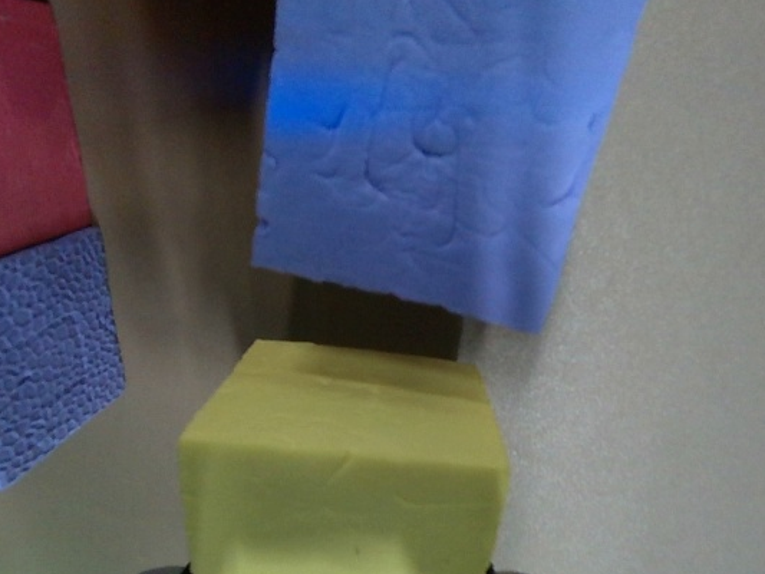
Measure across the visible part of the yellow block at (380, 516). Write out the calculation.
True size ≈ 6.1 cm
Endpoints: (185, 508), (497, 522)
Size in the image = √((497 − 185)² + (522 − 508)²) = 312 px
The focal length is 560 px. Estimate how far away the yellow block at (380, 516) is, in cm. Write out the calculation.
Distance = focal length × true size ÷ size in the image = 560 × 6.1 ÷ 312 = 10.9 cm
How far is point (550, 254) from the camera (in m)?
0.10
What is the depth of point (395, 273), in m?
0.11
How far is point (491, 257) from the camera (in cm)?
10.4
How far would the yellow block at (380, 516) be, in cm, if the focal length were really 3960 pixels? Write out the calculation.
Distance = focal length × true size ÷ size in the image = 3960 × 6.1 ÷ 312 = 77.4 cm
